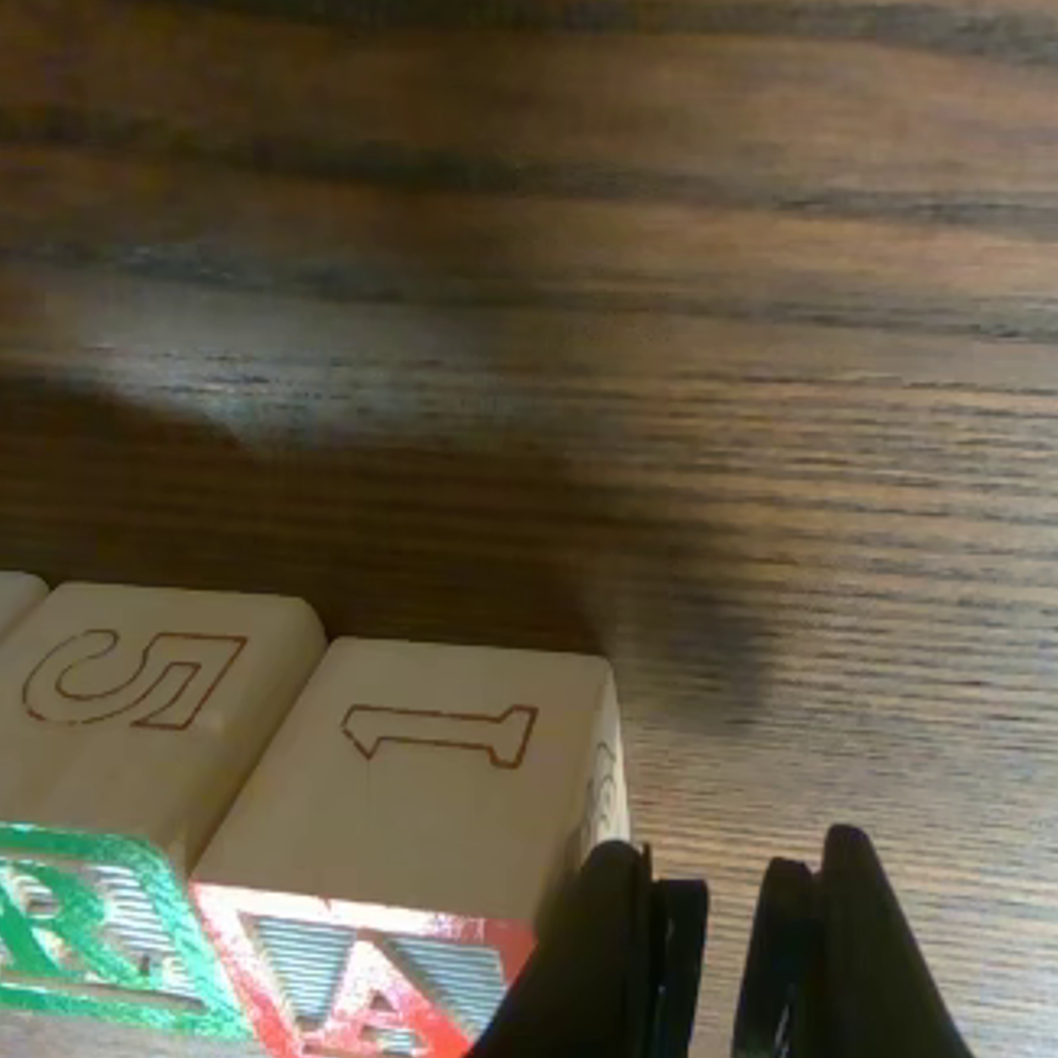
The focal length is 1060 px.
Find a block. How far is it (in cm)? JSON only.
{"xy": [43, 806], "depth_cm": 8.8}
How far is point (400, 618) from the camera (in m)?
0.11
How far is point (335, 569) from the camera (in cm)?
10.5
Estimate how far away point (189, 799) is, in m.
0.09
